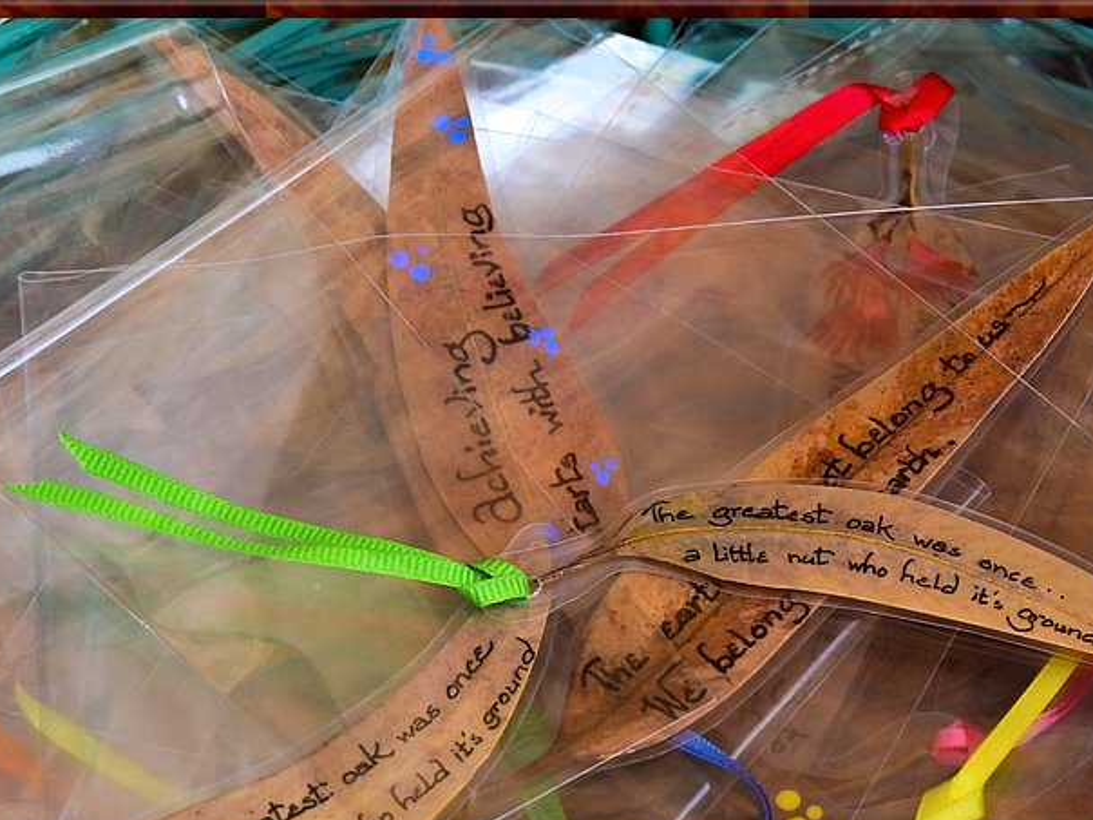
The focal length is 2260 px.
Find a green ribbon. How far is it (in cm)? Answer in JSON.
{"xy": [265, 525], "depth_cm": 42.9}
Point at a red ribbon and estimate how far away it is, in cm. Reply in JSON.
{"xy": [741, 181], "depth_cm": 49.2}
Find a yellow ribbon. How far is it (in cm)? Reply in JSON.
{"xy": [1032, 703], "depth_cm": 43.1}
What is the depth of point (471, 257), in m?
0.462
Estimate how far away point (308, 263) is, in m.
0.474
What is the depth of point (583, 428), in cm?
45.1
